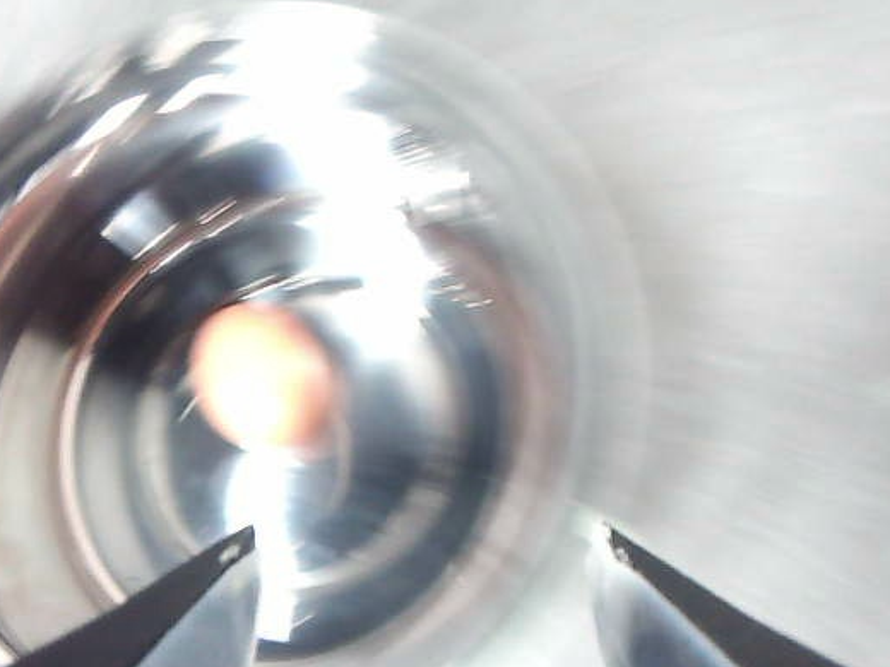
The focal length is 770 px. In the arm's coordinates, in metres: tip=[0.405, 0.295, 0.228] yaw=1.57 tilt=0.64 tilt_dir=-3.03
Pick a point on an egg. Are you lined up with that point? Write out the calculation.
Egg: at (264, 377)
Where the gripper would land, going straight down: (461, 580)
Gap right in the image ~ -0.068 m
Gap up in the image ~ 0.068 m
Image right, in the arm's axes = (cos(yaw), sin(yaw)) = (cos(1.57), sin(1.57)) = (0.001, 1.000)
Image up, in the arm's axes = (-sin(yaw), cos(yaw)) = (-1.000, 0.001)
Move = gap right * image right + gap up * image up = -0.068 * (0.001, 1.000) + 0.068 * (-1.000, 0.001) = (-0.068, -0.068) m
New position = tip + move = (0.405, 0.295) + (-0.068, -0.068) = (0.337, 0.227) m
Distance to move = sqrt((-0.068)**2 + (-0.068)**2) = 0.096 m
Lined up (within 0.02 m)? 0.096 >= 0.02, so no
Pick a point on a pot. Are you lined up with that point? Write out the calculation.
Pot: at (38, 329)
Where the gripper would land, going straight down: (461, 580)
Gap right in the image ~ -0.151 m
Gap up in the image ~ 0.085 m
Image right, in the arm's axes = (cos(yaw), sin(yaw)) = (cos(1.57), sin(1.57)) = (0.001, 1.000)
Image up, in the arm's axes = (-sin(yaw), cos(yaw)) = (-1.000, 0.001)
Move = gap right * image right + gap up * image up = -0.151 * (0.001, 1.000) + 0.085 * (-1.000, 0.001) = (-0.085, -0.151) m
New position = tip + move = (0.405, 0.295) + (-0.085, -0.151) = (0.320, 0.144) m
Distance to move = sqrt((-0.085)**2 + (-0.151)**2) = 0.173 m
Lined up (within 0.02 m)? 0.173 >= 0.02, so no
